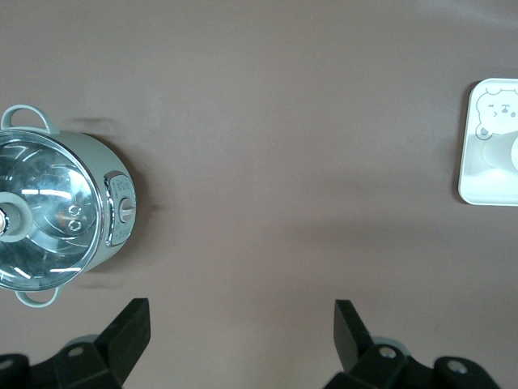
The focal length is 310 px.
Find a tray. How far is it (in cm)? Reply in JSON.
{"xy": [486, 174], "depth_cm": 56.1}
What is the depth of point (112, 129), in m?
0.569
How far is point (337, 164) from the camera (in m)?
0.571
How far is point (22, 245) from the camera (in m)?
0.495
